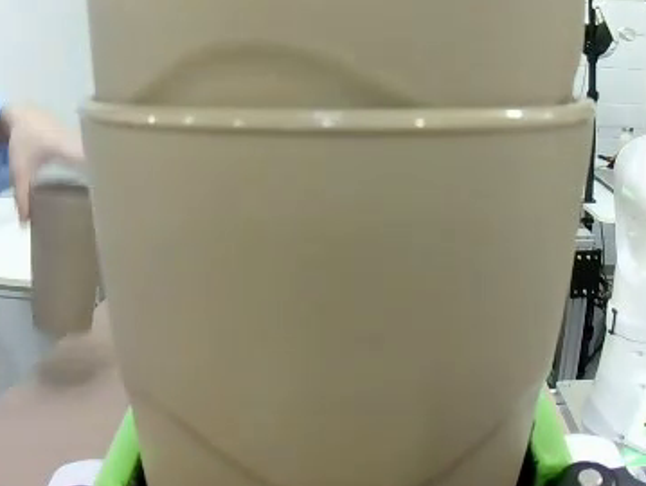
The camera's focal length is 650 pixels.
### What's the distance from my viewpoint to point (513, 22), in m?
Roughly 0.066 meters.

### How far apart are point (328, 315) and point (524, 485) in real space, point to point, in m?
approx 0.064 meters

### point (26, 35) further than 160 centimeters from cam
Yes

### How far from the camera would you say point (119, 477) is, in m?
0.103 meters from the camera.

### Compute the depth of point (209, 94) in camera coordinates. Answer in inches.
Roughly 2.7 inches from the viewpoint.

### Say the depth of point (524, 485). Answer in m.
I'd estimate 0.111 meters.

